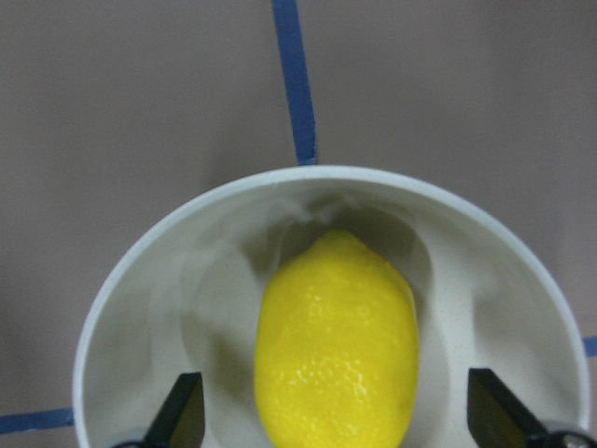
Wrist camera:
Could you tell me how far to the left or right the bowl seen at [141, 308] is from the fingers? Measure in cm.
left by 6.4 cm
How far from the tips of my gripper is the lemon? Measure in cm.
approximately 3.1 cm
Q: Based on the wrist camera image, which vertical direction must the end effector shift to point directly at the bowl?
up
